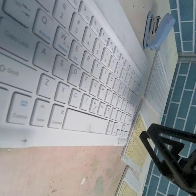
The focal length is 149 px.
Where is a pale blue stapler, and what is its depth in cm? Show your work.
Pixel: (159, 31)
Edge pixels: (145, 29), (168, 33)
Apparent size = √((168 − 145)² + (33 − 29)²) = 23 px
Real size ≈ 4.3 cm
Distance = focal length × real size / apparent size = 149 × 4.3 / 23 = 27.9 cm
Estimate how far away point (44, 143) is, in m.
0.12
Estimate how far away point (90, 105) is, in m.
0.16
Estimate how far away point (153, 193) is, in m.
0.71
